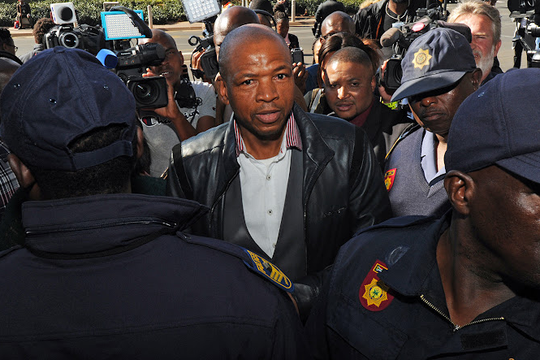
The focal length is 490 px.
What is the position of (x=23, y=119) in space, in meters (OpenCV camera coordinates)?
(-0.68, -0.17, 1.35)

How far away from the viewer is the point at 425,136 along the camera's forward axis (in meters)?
2.58

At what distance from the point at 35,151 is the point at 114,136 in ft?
0.71

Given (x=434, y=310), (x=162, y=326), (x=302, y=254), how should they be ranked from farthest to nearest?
(x=302, y=254) > (x=434, y=310) > (x=162, y=326)

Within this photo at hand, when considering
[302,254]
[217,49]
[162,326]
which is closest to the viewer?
[162,326]

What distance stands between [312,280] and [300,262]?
0.75 feet

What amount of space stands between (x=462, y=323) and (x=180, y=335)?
794 millimetres

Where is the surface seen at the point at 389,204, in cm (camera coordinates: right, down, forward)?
(57, 12, 237)

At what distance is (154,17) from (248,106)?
75.6 ft

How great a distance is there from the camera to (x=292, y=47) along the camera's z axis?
26.3ft

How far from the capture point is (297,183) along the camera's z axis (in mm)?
2371

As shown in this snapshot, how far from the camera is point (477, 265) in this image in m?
1.39

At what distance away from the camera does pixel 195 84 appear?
4.00m

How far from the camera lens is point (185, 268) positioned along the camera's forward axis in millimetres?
1276

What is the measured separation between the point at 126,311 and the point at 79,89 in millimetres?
617

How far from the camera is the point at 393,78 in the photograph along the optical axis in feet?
10.7

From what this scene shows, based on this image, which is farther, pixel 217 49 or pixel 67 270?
pixel 217 49

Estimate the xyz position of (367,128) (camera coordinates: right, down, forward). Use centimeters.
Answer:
(64, -34, 326)

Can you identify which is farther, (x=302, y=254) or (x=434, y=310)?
(x=302, y=254)

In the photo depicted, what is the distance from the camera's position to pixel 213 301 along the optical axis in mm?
1245

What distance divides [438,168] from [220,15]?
2.35 metres

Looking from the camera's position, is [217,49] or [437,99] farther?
[217,49]

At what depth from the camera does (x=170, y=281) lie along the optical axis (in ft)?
4.10
